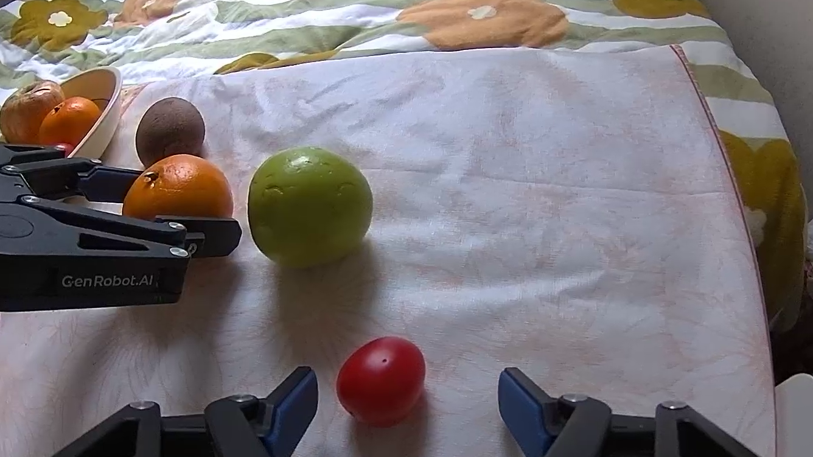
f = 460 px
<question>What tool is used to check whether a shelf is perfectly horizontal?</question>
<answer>A spirit level.</answer>
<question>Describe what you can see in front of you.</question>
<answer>Several pieces of produce and a bowl sit on a pale cloth over a flowery striped bedspread, with black gripper parts reaching in from the left and the bottom.</answer>
<question>Not the length, the width: how wide is the red cherry tomato near (381, 379)?</question>
<answer>3.5cm</answer>
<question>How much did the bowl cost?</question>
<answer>I can't tell from the image.</answer>
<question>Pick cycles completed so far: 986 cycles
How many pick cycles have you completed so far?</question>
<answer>I have completed 986 pick cycles so far.</answer>
